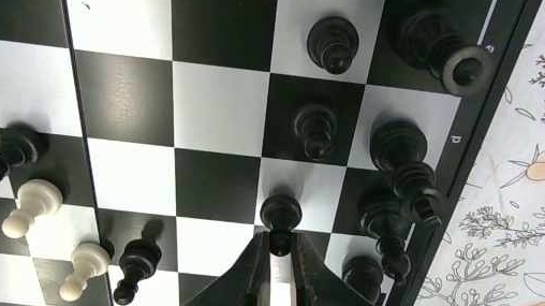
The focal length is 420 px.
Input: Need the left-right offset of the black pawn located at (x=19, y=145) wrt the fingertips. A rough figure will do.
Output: About 0.09 m to the left.
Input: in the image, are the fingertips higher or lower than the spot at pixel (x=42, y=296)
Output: In the image, the fingertips appear higher than the spot at pixel (x=42, y=296).
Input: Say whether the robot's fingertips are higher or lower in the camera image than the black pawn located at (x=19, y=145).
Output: The robot's fingertips are lower in the camera image.
